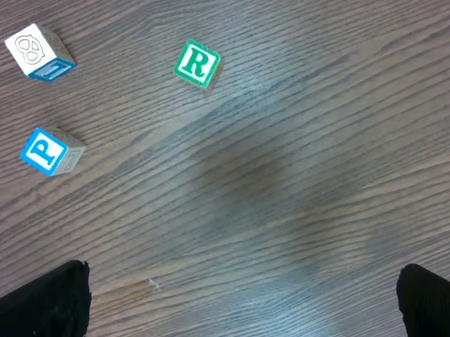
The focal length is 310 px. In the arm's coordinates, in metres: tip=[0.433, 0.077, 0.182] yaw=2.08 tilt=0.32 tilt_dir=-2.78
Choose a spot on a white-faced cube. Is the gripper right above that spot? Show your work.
White-faced cube: at (39, 51)
Going straight down, the gripper lands at: (243, 181)
Offset right in the image ~ -0.158 m
Offset up in the image ~ 0.107 m
Image right, in the arm's axes = (cos(yaw), sin(yaw)) = (cos(2.08), sin(2.08)) = (-0.487, 0.873)
Image up, in the arm's axes = (-sin(yaw), cos(yaw)) = (-0.873, -0.487)
Move = offset right * image right + offset up * image up = -0.158 * (-0.487, 0.873) + 0.107 * (-0.873, -0.487) = (-0.016, -0.190) m
Goal = tip + move = (0.433, 0.077) + (-0.016, -0.190) = (0.417, -0.113) m
Distance to move = sqrt((-0.016)**2 + (-0.190)**2) = 0.191 m
Lined up (within 0.02 m)? 0.191 >= 0.02, so no
